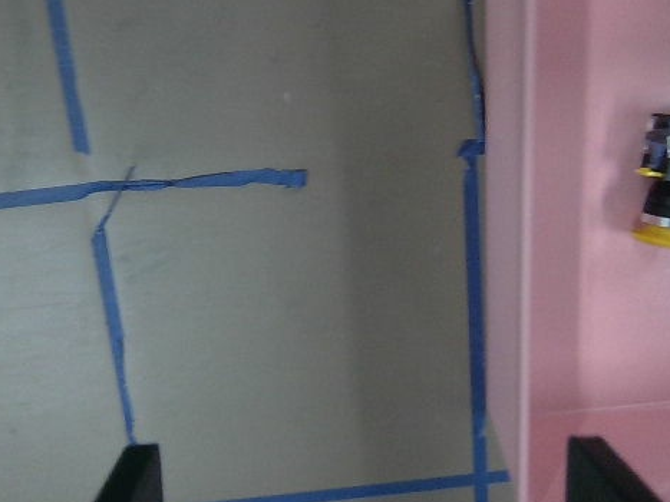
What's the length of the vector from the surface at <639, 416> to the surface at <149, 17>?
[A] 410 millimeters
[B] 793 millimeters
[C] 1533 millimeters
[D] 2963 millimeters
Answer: A
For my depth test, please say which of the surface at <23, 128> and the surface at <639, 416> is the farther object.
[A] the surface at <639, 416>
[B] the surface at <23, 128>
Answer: A
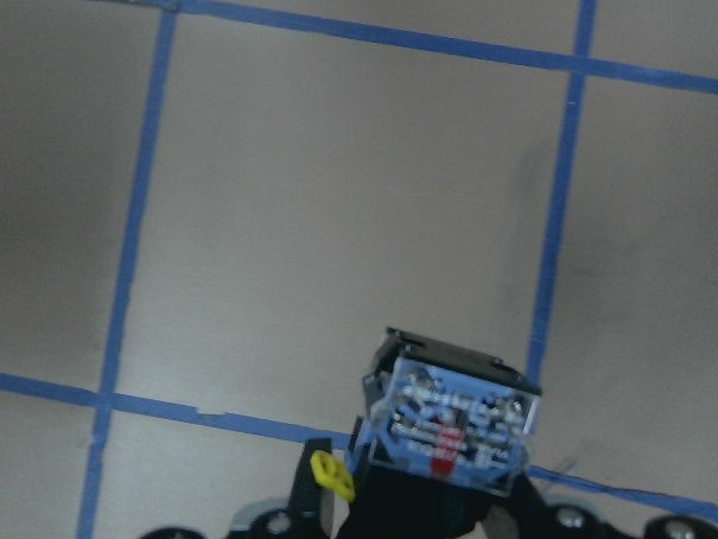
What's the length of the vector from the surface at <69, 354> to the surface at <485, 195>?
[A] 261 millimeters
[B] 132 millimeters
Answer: A
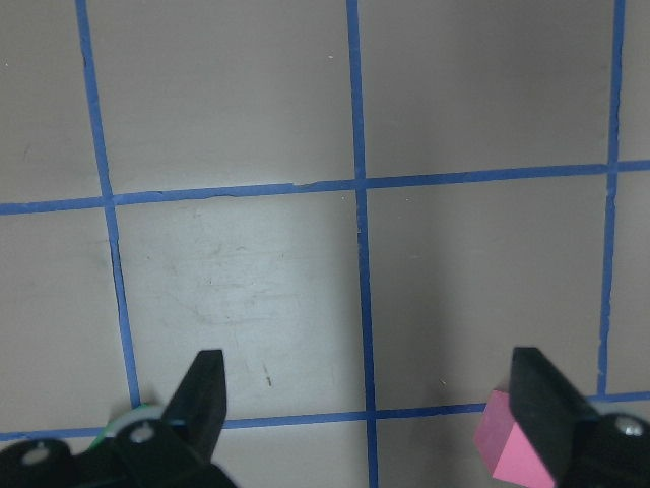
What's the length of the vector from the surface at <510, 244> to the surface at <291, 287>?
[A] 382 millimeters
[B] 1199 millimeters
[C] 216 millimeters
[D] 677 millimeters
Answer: C
